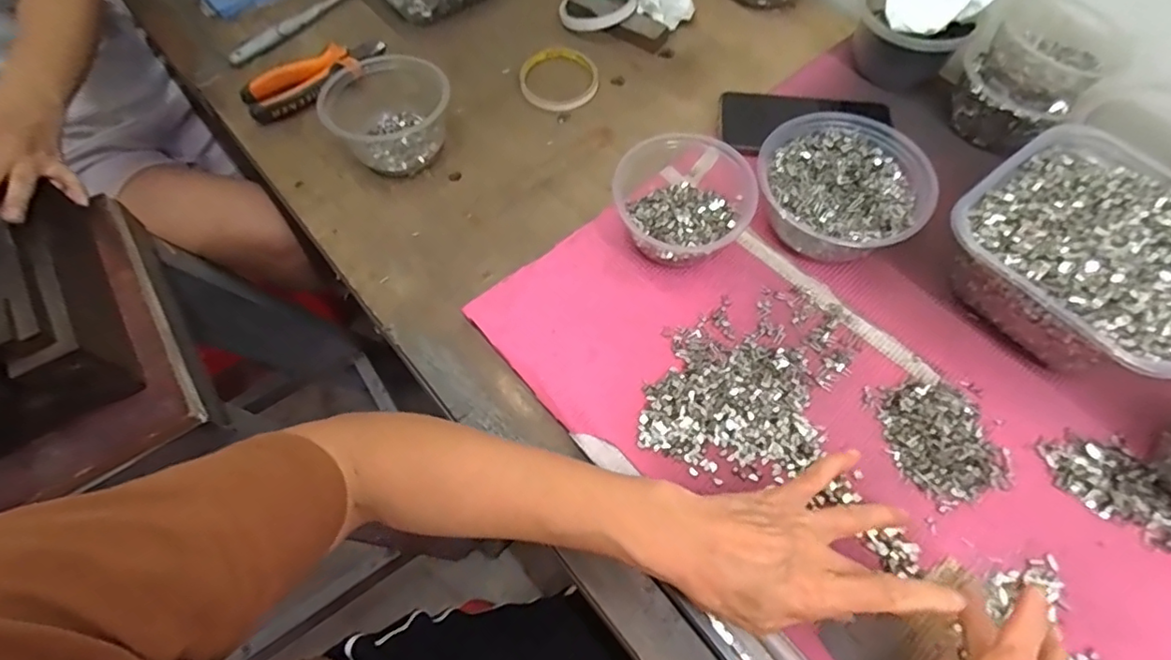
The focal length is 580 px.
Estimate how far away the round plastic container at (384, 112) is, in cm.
56.2
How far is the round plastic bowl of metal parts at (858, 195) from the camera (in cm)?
49.3
